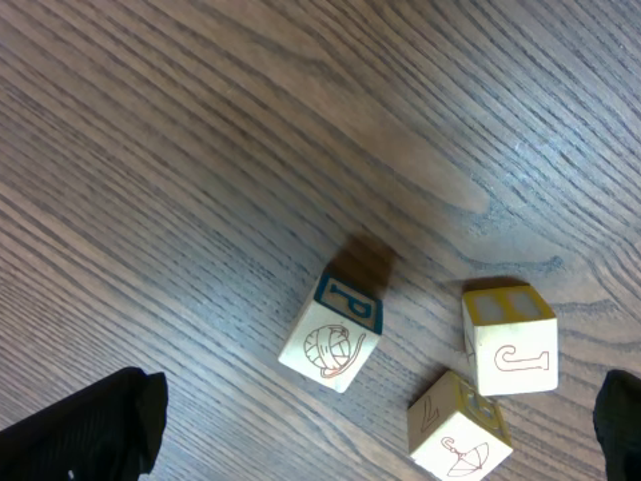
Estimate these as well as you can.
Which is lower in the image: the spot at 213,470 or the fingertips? The spot at 213,470.
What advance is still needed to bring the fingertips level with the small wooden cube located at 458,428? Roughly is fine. 51 mm.
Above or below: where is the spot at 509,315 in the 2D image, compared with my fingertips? Above.
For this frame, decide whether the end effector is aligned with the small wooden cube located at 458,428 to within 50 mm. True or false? False.
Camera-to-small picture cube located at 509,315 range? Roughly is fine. 161 mm.
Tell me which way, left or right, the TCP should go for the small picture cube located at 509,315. Right.
